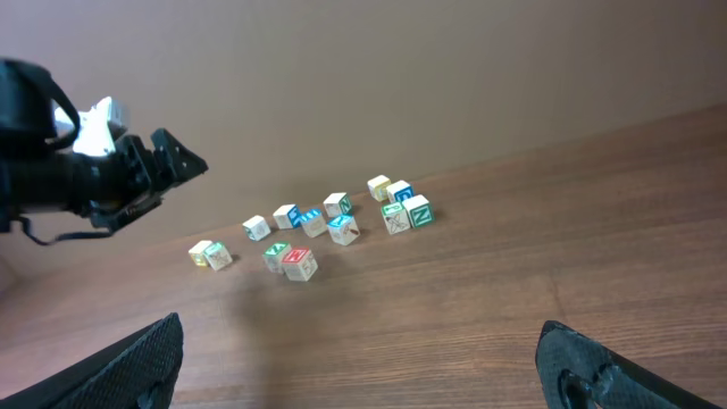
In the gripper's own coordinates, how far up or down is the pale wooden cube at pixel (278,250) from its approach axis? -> You'd move 19.2cm down.
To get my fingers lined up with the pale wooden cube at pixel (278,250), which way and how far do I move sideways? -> Probably 11.1cm to the left.
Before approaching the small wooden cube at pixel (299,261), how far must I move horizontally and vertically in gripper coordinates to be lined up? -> You'd move 7.7cm to the left and 18.3cm down.
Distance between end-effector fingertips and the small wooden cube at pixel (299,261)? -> I'd put it at 36.9cm.
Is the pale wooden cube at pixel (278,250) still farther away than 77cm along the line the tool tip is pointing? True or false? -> False.
